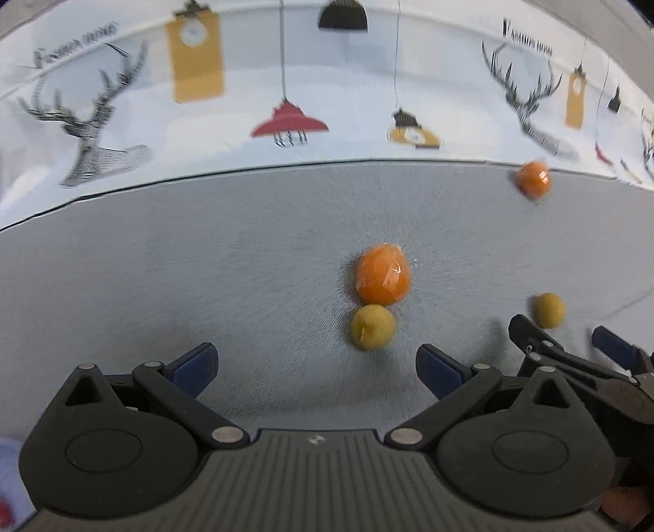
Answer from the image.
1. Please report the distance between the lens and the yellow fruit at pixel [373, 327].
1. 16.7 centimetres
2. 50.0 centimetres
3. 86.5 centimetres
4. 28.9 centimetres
1
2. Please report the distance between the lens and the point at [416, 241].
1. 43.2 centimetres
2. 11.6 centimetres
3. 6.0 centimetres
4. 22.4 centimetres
4
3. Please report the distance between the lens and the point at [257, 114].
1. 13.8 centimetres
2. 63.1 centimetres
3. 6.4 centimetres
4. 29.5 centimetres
4
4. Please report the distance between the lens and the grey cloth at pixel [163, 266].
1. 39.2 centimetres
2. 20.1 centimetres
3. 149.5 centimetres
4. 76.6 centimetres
2
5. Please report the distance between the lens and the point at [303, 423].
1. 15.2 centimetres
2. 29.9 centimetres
1
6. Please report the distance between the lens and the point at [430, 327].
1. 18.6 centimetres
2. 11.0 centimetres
1
